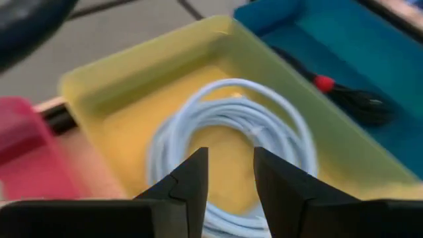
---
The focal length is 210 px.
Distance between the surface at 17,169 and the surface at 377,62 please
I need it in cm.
Around 45.5cm, point to point.

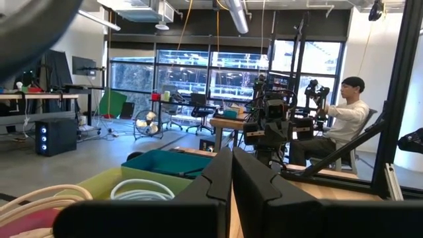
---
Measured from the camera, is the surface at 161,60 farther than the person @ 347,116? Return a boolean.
true

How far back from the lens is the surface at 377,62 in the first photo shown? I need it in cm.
The surface at 377,62 in the first photo shown sits about 31.1cm away.

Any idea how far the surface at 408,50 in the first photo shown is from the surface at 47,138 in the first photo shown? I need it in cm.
Around 43.9cm.

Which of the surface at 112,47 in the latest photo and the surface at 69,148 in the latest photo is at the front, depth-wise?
The nearer one is the surface at 69,148 in the latest photo.

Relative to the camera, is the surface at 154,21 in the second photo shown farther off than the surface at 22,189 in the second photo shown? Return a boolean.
true

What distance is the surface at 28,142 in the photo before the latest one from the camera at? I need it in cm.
The camera is 19.5cm from the surface at 28,142 in the photo before the latest one.

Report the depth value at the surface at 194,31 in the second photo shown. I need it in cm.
Maybe 532.5cm.

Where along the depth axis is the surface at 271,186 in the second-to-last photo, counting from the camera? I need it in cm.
Close to 8.2cm.

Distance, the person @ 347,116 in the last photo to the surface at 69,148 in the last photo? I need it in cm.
Straight line: 382.4cm.

